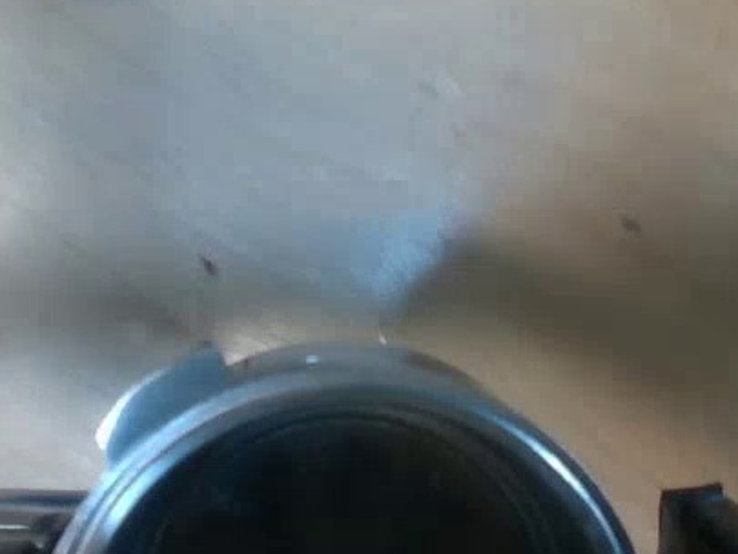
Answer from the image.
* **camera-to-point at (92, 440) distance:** 27.9 cm.
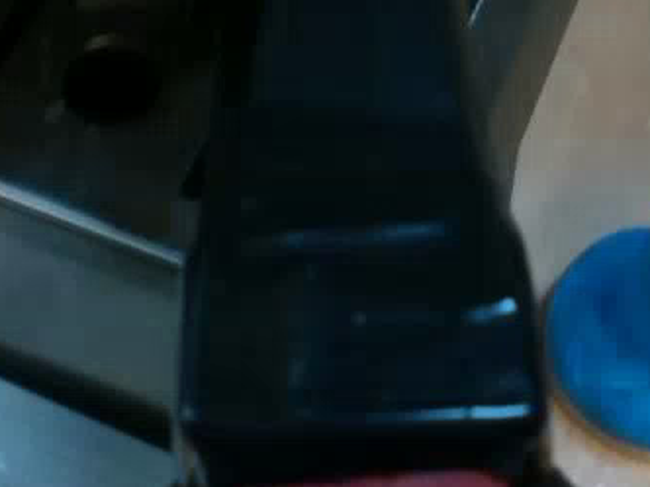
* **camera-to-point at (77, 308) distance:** 20.7 cm.
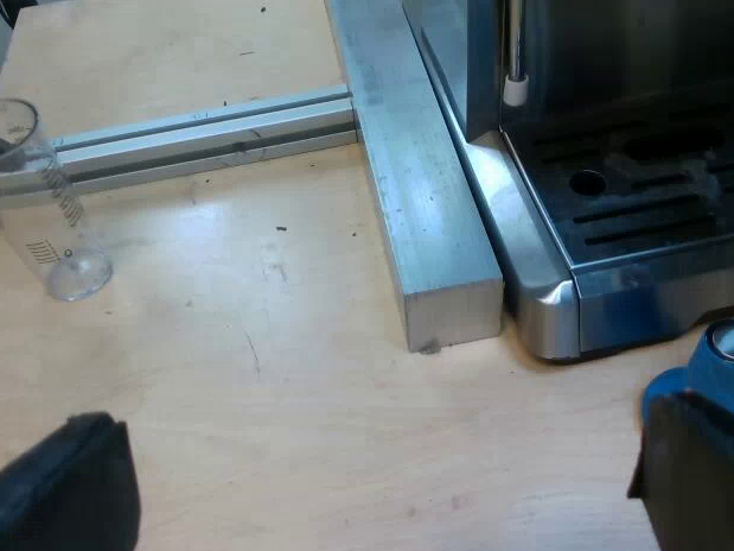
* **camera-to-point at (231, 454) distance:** 35.9 cm.
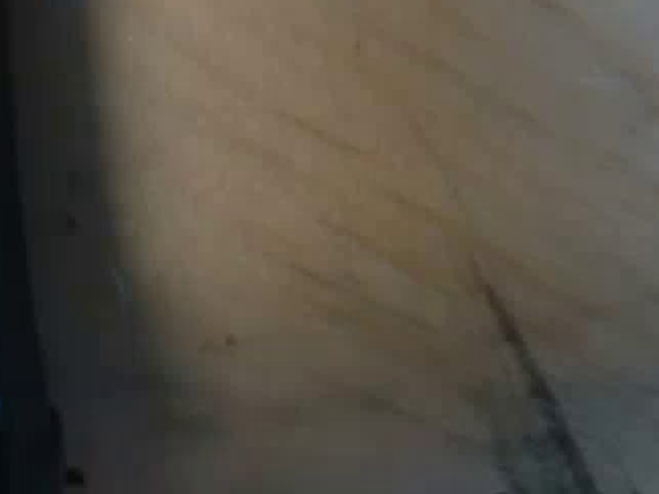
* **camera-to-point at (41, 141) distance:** 13.8 cm.
